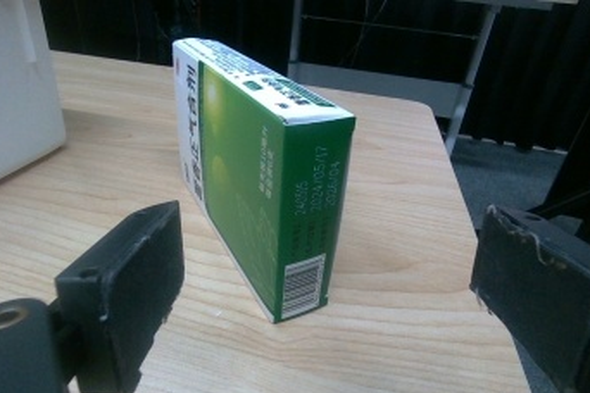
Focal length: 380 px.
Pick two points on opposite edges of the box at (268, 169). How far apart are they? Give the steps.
Real size ≈ 10.7 cm
Opposite edges: (262, 66), (279, 319)
Size in the image = √((279 - 262)² + (319 - 66)²) = 254 px
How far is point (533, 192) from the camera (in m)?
1.609
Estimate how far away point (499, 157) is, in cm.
190.9
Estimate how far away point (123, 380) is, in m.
0.066
